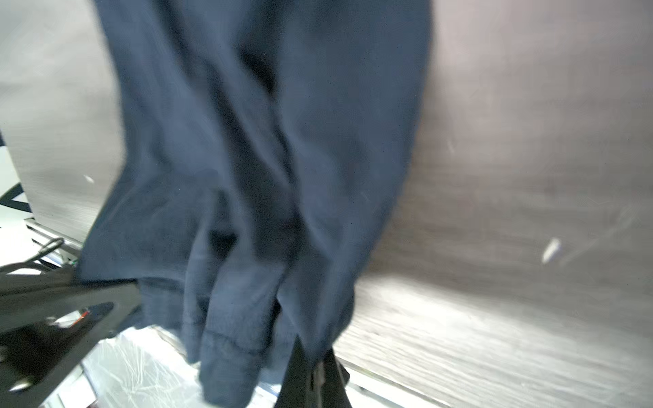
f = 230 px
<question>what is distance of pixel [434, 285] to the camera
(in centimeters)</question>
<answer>11.6 centimeters.</answer>
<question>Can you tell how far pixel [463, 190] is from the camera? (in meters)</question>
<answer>0.097 meters.</answer>
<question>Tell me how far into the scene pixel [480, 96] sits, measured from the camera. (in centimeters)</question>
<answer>8.4 centimeters.</answer>
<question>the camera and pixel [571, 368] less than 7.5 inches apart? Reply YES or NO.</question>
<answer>YES.</answer>
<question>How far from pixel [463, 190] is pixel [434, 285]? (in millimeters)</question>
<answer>48 millimeters.</answer>
